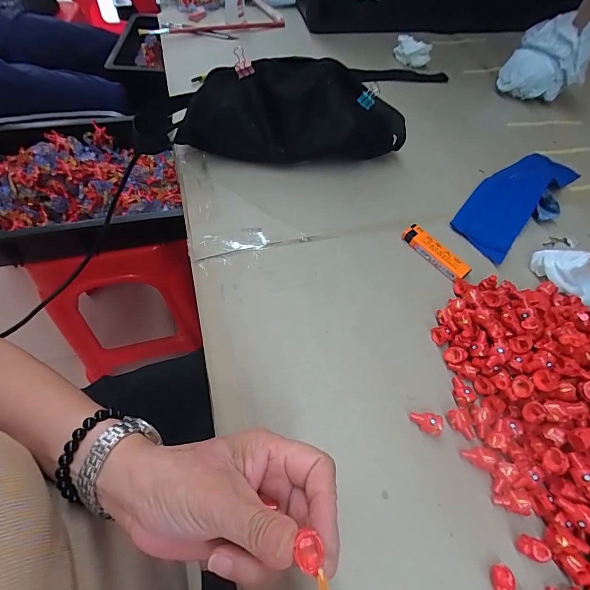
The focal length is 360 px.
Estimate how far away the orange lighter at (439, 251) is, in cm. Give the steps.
Opposite edges: (405, 229), (464, 277)
Physical span ≈ 8.4 cm
Span in the image = √((464 − 405)² + (277 − 229)²) = 76 px
Distance = focal length × physical span ÷ span in the image = 360 × 8.4 ÷ 76 = 39.8 cm
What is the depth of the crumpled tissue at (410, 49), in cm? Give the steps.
Opposite edges: (394, 48), (429, 61)
Physical span ≈ 6.7 cm
Span in the image = √((429 − 394)² + (61 − 48)²) = 37 px
Distance = focal length × physical span ÷ span in the image = 360 × 6.7 ÷ 37 = 65.2 cm
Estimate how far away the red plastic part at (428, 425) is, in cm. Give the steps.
Opposite edges: (408, 417), (443, 427)
Physical span ≈ 3.0 cm
Span in the image = √((443 − 408)² + (427 − 417)²) = 36 px
Distance = focal length × physical span ÷ span in the image = 360 × 3.0 ÷ 36 = 30.0 cm
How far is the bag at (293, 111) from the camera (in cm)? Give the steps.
Opposite edges: (204, 80), (447, 80)
Physical span ≈ 30.1 cm
Span in the image = 447 − 204 = 243 px
Distance = focal length × physical span ÷ span in the image = 360 × 30.1 ÷ 243 = 44.6 cm
